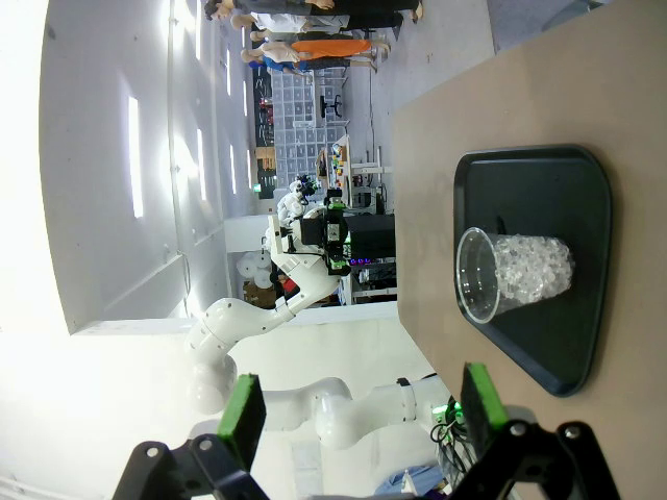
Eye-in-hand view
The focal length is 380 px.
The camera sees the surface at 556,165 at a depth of 35 centimetres.
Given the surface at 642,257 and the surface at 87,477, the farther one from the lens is the surface at 87,477.
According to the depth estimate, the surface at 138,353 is 108 centimetres from the camera.
